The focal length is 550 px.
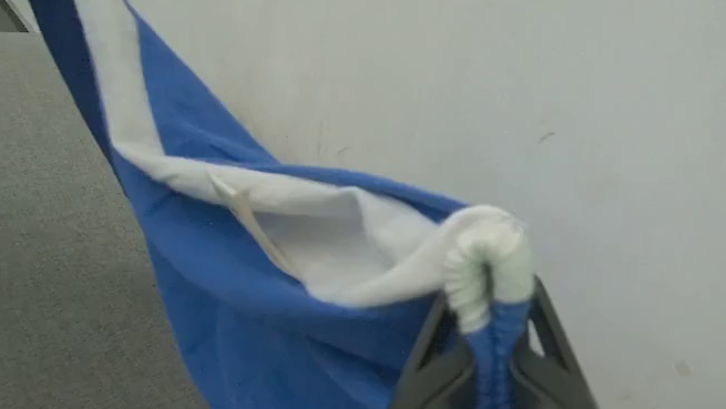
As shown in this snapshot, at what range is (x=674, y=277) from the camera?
279 mm

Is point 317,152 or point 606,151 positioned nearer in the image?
point 606,151

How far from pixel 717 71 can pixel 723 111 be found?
0.02 meters

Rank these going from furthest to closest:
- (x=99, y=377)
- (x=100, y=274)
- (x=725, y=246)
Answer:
(x=100, y=274) > (x=99, y=377) > (x=725, y=246)

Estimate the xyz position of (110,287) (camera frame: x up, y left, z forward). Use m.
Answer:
(-0.047, 0.138, 0.344)

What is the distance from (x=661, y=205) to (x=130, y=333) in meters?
0.29

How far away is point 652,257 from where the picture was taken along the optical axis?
28.7 centimetres

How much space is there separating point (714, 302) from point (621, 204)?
0.07 meters

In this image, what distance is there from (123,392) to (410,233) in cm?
23.5

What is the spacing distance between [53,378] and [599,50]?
1.031ft

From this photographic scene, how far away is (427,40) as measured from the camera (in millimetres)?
384

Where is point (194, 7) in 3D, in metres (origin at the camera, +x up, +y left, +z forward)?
(0.212, 0.176, 0.647)

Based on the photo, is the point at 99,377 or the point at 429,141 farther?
the point at 429,141

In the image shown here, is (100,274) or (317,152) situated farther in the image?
(317,152)

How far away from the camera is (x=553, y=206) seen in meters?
0.33

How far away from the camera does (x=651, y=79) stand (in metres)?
0.26

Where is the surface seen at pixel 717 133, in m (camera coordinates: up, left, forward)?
(0.036, -0.173, 0.241)

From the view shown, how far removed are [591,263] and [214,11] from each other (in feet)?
1.55

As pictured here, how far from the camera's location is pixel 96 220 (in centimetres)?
39.4

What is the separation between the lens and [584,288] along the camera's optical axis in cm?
33.0

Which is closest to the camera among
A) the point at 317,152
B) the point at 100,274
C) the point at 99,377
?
the point at 99,377

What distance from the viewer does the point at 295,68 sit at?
523 millimetres

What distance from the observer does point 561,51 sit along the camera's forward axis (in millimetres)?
301
